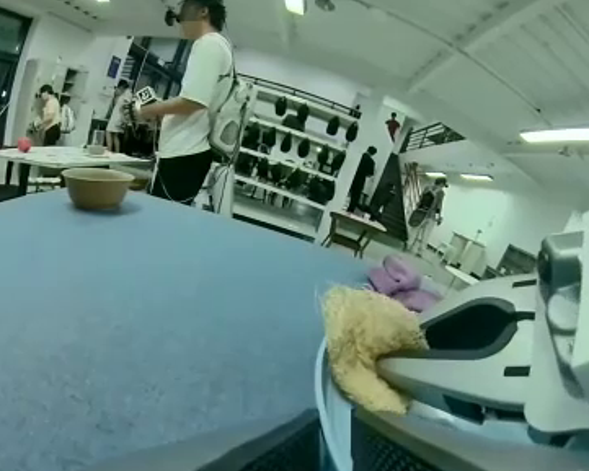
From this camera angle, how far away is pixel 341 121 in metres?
3.092

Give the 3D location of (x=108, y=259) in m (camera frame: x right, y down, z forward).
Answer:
(-0.189, 0.017, 0.225)

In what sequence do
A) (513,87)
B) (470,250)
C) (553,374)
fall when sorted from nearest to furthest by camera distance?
(553,374) → (513,87) → (470,250)

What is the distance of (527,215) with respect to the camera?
10.782 ft

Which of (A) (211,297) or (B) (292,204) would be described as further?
(B) (292,204)

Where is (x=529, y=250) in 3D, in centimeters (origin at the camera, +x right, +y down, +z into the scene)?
(396.5, 5.7, 310.3)

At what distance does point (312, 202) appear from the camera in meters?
3.377

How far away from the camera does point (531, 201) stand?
10.773 feet

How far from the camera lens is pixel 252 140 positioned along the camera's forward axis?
10.762ft

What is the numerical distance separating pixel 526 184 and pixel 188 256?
546.1 cm

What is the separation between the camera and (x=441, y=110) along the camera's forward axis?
3.290 metres

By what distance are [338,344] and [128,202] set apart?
434mm

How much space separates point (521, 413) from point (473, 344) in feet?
0.221

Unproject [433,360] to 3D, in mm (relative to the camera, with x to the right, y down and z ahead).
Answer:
(75, 66, 108)

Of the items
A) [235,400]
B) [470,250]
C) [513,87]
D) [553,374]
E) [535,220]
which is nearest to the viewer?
[553,374]

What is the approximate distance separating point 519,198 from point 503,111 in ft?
6.384

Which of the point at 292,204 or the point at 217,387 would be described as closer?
the point at 217,387

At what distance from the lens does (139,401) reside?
10.3 cm

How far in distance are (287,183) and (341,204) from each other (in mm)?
783

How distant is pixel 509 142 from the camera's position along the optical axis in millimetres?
3109

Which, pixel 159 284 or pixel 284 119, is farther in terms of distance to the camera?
pixel 284 119

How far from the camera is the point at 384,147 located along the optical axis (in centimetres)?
529.3

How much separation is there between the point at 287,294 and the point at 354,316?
12.6cm
